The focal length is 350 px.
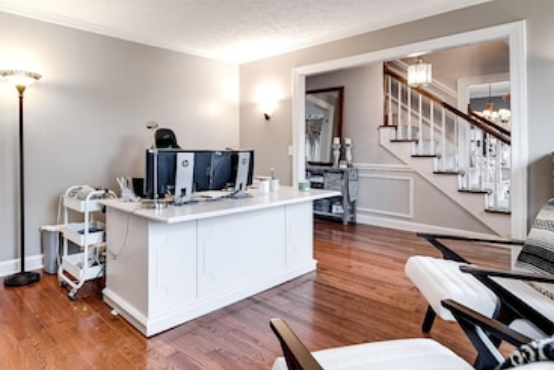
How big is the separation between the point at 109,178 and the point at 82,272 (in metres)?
1.31

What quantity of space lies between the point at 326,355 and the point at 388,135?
15.1ft

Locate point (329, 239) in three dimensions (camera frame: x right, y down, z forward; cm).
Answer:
(60, 66, 488)

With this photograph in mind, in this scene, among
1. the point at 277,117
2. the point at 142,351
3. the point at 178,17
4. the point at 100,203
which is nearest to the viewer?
the point at 142,351

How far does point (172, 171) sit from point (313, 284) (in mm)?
1599

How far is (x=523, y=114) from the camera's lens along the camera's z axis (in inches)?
130

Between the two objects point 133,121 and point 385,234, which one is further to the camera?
point 385,234

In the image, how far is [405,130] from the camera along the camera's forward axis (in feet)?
18.4

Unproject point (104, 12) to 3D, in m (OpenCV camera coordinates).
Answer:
(-1.64, -1.64, 2.91)

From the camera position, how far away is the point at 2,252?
9.17 ft

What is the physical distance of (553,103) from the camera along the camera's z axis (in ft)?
10.5

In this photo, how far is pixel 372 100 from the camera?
5.69m

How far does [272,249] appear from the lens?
3.15 meters

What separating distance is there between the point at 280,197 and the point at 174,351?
1.53 m

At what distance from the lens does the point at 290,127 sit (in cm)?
467

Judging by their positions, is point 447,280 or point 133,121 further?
point 133,121

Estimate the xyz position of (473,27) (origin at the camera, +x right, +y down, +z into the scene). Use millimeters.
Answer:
(1683, -1428, 3421)

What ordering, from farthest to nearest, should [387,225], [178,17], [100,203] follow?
[387,225] → [178,17] → [100,203]

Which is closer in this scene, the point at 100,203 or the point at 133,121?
the point at 100,203

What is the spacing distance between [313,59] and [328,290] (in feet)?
8.75

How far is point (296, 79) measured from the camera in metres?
4.51

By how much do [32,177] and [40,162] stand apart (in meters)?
0.16

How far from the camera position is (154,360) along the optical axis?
2.00m
